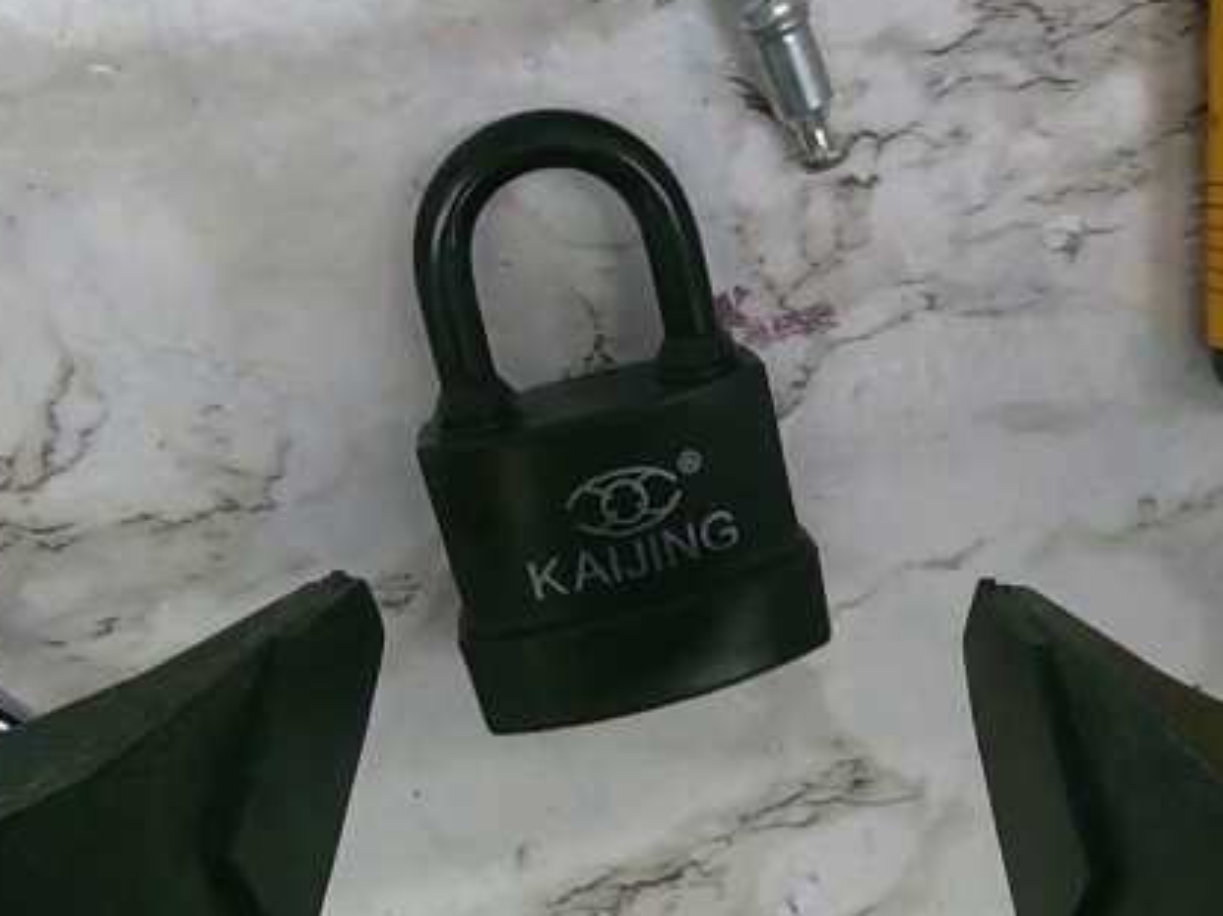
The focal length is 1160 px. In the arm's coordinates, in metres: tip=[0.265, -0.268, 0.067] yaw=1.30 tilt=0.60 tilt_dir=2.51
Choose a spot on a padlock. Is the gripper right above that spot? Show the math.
Padlock: pixel (636, 571)
Going straight down, the gripper lands at: (639, 547)
Gap right in the picture: about 0.000 m
Gap up in the picture: about -0.003 m
Picture right, in the arm's axes = (cos(yaw), sin(yaw)) = (cos(1.30), sin(1.30)) = (0.267, 0.964)
Picture up, in the arm's axes = (-sin(yaw), cos(yaw)) = (-0.964, 0.267)
Move = gap right * picture right + gap up * picture up = 0.000 * (0.267, 0.964) + (-0.003) * (-0.964, 0.267) = (0.003, -0.001) m
Target = tip + move = (0.265, -0.268) + (0.003, -0.001) = (0.268, -0.269) m
Distance to move = sqrt(0.003^2 + (-0.001)^2) = 0.003 m
Lined up (within 0.02 m)? 0.003 < 0.02, so yes
